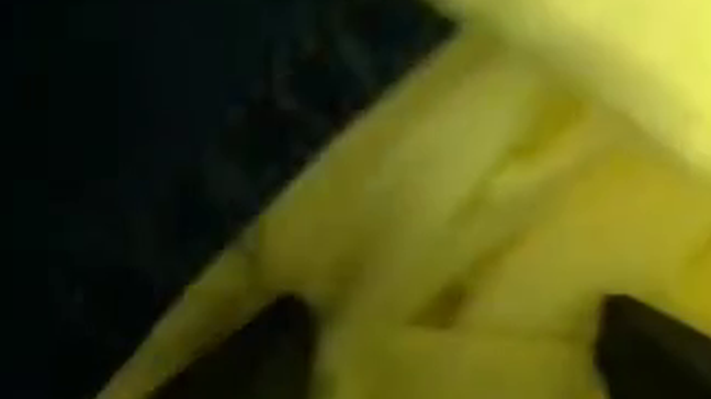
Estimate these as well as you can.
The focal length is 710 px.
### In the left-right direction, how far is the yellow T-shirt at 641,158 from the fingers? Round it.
0.02 metres to the right

